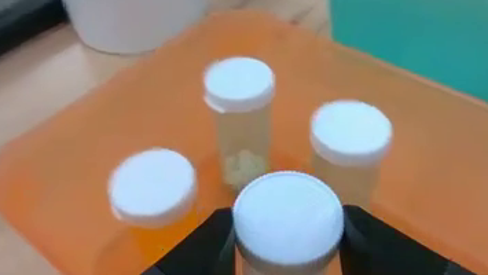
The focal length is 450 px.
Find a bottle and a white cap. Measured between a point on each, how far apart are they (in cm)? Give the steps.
Bottle: pixel (352, 129), depth ~ 14.7 cm
White cap: pixel (153, 184), depth ~ 13.6 cm
Difference across the image ~ 6.6 cm
Depth difference = 14.7 - 13.6 = 1.1 cm
Straight-line distance = sqrt(difference across the image**2 + depth difference**2) = sqrt(6.6**2 + 1.1**2) = 6.7 cm
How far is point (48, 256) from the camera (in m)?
0.195
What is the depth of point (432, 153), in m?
0.223
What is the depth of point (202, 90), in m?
0.267
